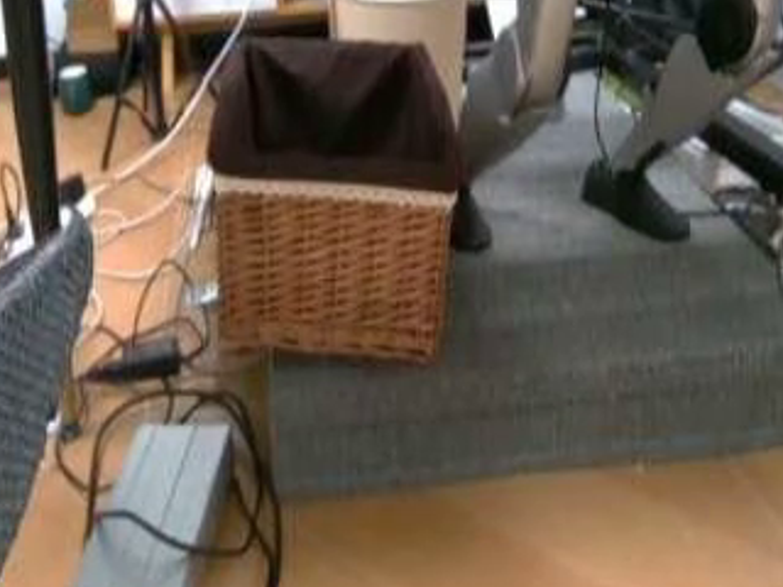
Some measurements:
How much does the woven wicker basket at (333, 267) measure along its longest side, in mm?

286 mm

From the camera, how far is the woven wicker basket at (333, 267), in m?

1.011 m

